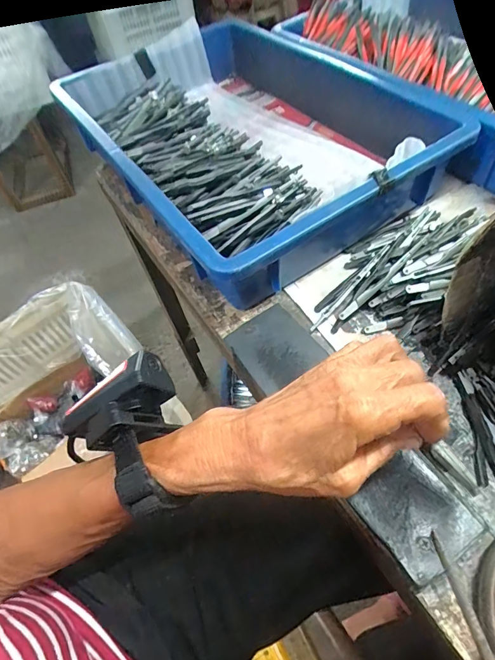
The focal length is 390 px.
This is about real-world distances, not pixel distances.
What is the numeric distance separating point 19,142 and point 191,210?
3.794ft

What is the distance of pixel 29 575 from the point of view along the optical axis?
241 mm

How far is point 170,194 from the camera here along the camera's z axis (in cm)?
37.0

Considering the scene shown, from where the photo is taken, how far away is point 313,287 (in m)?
0.361

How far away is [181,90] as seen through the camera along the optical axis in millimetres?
446

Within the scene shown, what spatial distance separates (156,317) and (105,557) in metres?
0.919

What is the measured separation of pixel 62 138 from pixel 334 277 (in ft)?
3.678

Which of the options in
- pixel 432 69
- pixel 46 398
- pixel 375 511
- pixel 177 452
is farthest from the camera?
pixel 46 398

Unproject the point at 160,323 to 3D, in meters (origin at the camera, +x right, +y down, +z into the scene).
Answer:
(-0.267, -0.021, 1.200)

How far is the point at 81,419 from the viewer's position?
241 millimetres

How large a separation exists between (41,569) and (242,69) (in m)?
0.639

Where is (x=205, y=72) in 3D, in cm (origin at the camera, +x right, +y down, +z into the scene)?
(-6.4, -39.1, 59.1)

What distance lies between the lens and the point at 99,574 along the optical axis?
0.306 m

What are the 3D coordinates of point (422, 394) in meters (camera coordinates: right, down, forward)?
(0.086, 0.031, 0.190)

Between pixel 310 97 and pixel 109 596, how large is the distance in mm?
574

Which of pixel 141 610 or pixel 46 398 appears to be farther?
pixel 46 398

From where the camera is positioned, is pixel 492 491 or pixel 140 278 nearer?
pixel 492 491

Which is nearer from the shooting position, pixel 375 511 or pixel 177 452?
pixel 177 452

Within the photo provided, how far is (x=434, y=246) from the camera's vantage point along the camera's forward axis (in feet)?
1.069

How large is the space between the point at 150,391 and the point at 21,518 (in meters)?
0.106

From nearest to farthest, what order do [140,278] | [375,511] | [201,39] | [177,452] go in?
[177,452], [375,511], [201,39], [140,278]

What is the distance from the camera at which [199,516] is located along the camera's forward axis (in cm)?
33.6

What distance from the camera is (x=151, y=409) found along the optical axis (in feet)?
0.774
